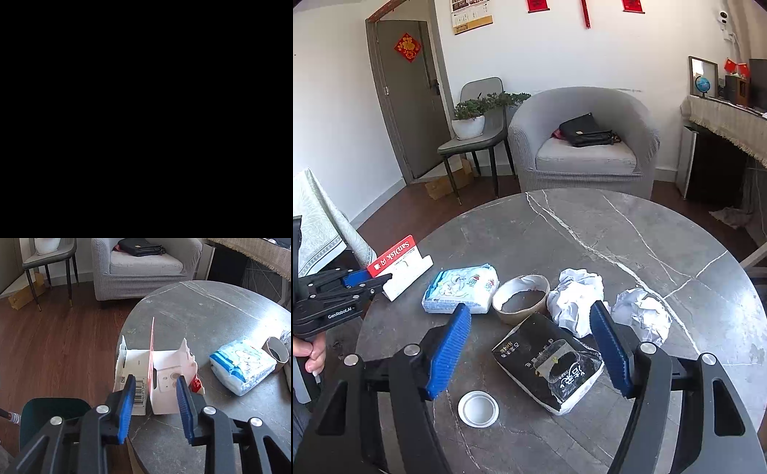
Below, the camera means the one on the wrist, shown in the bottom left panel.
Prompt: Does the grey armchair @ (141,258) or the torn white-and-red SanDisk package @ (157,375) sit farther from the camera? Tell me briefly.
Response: The grey armchair lies farther out.

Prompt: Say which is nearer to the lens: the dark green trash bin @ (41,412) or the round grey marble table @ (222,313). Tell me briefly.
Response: The round grey marble table, it seems.

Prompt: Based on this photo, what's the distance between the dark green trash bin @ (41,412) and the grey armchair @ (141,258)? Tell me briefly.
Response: Approximately 979 mm.

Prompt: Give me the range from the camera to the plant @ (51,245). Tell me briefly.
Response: Estimated at 804 mm.

